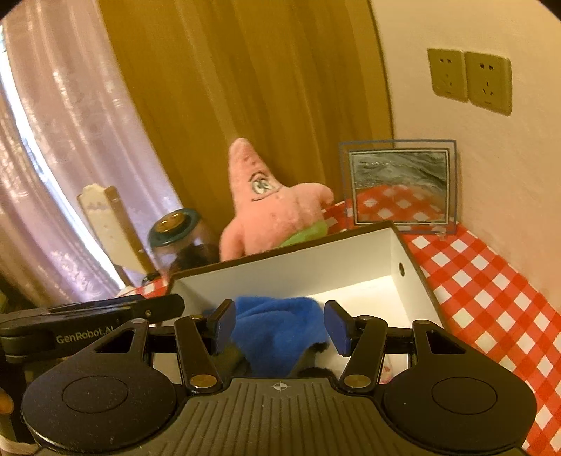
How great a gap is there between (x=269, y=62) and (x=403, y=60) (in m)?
0.27

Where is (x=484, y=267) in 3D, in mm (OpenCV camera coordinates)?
(357, 43, 354)

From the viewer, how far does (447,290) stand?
0.35m

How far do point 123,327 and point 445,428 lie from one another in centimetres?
9.9

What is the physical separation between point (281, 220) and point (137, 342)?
1.163ft

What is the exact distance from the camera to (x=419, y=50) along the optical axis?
336 mm

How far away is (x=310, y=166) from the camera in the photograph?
1.776ft

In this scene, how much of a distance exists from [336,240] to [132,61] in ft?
1.48

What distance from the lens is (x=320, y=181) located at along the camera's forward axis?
569 mm

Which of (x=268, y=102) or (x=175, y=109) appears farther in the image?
(x=268, y=102)

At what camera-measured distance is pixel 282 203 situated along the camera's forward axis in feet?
1.39

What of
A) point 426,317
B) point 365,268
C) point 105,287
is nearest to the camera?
point 426,317

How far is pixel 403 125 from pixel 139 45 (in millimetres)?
563

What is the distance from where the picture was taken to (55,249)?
120.4 centimetres

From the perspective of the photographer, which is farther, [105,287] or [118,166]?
[105,287]

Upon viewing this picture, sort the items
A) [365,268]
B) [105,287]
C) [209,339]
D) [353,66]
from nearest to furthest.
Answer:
1. [209,339]
2. [365,268]
3. [353,66]
4. [105,287]

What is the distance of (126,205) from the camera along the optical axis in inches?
48.89

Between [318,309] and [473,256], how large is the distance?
30.2 centimetres

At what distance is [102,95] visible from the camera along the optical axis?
906mm

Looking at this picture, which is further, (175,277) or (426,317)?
(175,277)

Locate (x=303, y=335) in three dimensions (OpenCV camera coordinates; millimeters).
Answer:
(31, 126, 340)

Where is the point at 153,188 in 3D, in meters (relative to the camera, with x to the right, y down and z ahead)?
(-0.687, -0.293, 1.283)

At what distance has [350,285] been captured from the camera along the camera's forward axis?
41.1 centimetres
